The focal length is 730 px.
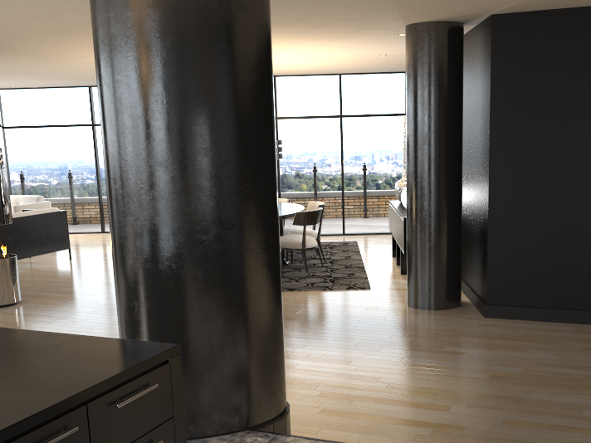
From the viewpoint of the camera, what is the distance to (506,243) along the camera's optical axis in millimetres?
6676

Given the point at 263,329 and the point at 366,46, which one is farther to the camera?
the point at 366,46

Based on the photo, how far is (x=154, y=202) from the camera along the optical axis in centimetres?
359

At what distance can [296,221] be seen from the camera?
9.26 metres

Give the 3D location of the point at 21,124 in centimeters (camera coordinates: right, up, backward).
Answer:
(-512, 180, -1417)

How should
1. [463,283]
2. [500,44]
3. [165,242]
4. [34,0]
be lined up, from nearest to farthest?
1. [165,242]
2. [34,0]
3. [500,44]
4. [463,283]

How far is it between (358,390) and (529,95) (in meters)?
3.15

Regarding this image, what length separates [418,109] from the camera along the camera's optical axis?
7.02 meters

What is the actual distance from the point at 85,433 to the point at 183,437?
505 millimetres

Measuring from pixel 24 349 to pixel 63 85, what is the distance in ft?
39.9

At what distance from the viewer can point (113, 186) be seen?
3660 mm

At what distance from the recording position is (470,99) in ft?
24.7

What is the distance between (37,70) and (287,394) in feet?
25.0

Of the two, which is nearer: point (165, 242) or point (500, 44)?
point (165, 242)

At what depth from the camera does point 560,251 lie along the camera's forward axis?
648cm

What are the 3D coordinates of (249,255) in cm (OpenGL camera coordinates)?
(-23, -17, -376)

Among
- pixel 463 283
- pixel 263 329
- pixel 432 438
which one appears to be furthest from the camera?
pixel 463 283

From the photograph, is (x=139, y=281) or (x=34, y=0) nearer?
(x=139, y=281)

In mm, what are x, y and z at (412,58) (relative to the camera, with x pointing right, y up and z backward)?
(1105, 1533, -7036)

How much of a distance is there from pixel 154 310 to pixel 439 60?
4.30m

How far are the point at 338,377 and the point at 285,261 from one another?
15.6 feet

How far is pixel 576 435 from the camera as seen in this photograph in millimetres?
4078

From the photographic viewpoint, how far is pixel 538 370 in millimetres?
5243
